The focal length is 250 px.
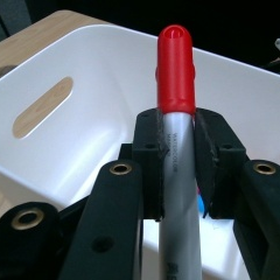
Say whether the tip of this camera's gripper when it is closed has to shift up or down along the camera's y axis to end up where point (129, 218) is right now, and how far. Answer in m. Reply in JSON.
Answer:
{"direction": "down", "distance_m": 0.023}

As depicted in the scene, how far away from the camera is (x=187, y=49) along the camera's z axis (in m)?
0.130

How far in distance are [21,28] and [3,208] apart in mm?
1954

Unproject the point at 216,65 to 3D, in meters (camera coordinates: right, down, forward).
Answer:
(0.072, -0.069, 0.232)

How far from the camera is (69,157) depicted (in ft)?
0.981

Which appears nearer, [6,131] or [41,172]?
[6,131]

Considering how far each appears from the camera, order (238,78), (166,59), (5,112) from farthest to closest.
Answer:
(238,78)
(5,112)
(166,59)

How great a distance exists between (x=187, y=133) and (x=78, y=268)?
0.073m

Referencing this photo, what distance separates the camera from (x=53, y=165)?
0.278 metres

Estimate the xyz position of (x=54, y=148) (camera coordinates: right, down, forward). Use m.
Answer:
(-0.089, 0.009, 0.273)

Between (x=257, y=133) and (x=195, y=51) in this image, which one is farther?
(x=257, y=133)

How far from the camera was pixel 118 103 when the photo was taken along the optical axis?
318mm

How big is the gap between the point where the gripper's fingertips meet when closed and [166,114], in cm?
1.1

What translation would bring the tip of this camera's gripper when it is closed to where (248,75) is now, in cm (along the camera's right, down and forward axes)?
(8.5, -5.4, 11.5)

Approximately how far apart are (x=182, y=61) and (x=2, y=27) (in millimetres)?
1906

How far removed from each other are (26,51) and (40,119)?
189 millimetres

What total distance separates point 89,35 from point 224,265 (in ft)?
0.874

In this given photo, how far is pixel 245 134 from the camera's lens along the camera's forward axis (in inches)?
10.35

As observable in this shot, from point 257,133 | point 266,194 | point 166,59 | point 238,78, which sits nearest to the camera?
point 266,194

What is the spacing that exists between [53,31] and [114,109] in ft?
1.046

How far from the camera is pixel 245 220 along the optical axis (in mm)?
76

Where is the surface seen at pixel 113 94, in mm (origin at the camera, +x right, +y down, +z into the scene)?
(-31, -54, 310)

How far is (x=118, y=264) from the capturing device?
1.94 inches

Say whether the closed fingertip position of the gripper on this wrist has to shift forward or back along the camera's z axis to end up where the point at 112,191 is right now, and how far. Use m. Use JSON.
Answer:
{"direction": "back", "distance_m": 0.038}

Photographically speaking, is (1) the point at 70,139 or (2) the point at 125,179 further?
(1) the point at 70,139

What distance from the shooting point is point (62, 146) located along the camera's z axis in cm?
28.4

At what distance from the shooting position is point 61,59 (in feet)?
0.788
